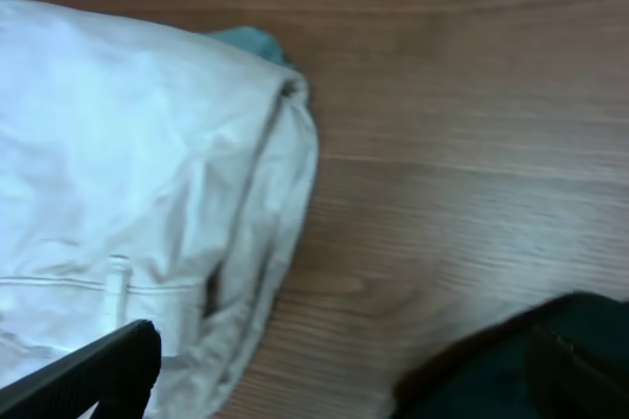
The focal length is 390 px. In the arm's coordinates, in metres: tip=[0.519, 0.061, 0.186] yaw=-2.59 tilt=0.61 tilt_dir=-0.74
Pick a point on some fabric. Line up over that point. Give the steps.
Fabric: pixel (141, 140)
Going straight down, the gripper lands at: (394, 287)
Offset right in the picture ≈ -0.143 m
Offset up in the picture ≈ 0.089 m
Picture right, in the arm's axes = (cos(yaw), sin(yaw)) = (cos(-2.59), sin(-2.59)) = (-0.852, -0.524)
Picture up, in the arm's axes = (-sin(yaw), cos(yaw)) = (0.524, -0.852)
Move = offset right × picture right + offset up × picture up = -0.143 × (-0.852, -0.524) + 0.089 × (0.524, -0.852) = (0.168, -0.001) m
New position = tip + move = (0.519, 0.061) + (0.168, -0.001) = (0.687, 0.060) m
Distance to move = √(0.168² + (-0.001)²) = 0.168 m
Lined up before moving (within 0.02 m)? 0.168 ≥ 0.02, so no
